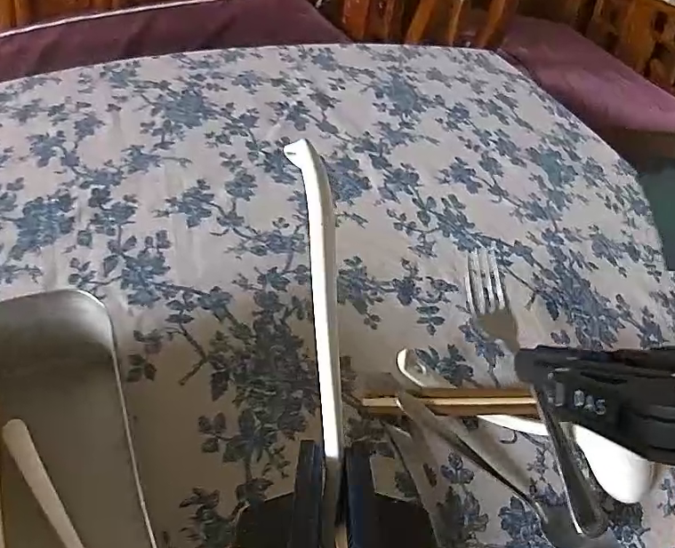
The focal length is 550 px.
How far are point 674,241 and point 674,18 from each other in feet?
4.403

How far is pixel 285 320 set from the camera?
12.76 inches

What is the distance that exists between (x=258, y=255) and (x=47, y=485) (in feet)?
0.651

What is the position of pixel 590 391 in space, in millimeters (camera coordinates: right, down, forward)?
(91, 41, 179)

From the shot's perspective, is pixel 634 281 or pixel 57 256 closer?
pixel 57 256

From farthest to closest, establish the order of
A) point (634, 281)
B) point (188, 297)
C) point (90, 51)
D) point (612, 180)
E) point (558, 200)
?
point (90, 51), point (612, 180), point (558, 200), point (634, 281), point (188, 297)

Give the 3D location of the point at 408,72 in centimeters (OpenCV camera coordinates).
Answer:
(8.5, -24.3, 62.2)

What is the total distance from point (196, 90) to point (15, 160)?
7.72 inches

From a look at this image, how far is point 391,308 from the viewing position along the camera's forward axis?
1.124 feet

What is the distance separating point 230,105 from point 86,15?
75.2 centimetres

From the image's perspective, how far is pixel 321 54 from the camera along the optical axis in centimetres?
62.7

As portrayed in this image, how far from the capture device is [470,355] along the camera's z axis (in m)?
0.324

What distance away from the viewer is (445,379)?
12.13 inches

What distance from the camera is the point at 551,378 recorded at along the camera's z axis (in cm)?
19.7

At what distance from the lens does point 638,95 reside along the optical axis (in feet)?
3.322

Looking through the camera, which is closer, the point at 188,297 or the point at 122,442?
the point at 122,442

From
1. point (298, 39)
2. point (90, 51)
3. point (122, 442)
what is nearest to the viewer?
point (122, 442)

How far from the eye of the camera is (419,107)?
556 millimetres

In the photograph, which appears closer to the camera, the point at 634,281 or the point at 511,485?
the point at 511,485

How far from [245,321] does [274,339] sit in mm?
22

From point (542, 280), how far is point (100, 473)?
32.0 centimetres

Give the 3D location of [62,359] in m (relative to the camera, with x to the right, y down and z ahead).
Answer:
(-0.149, 0.044, 0.268)

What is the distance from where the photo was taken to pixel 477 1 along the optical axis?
34.54 inches
